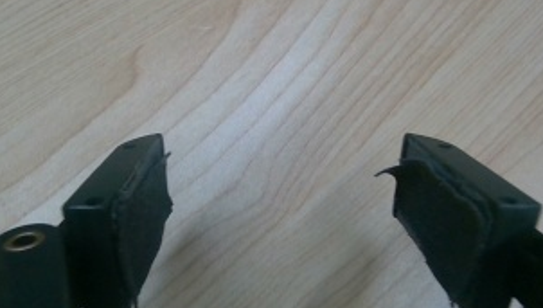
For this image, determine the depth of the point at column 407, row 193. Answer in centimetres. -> I'd say 9.8 centimetres.
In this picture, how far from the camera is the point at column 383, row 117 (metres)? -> Roughly 0.139 metres.
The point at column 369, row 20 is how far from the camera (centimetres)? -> It's roughly 16.2 centimetres from the lens.
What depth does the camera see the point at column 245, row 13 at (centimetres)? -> Maybe 16.0 centimetres.
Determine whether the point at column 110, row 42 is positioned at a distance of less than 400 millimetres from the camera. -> Yes
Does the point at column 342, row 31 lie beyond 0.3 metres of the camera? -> No
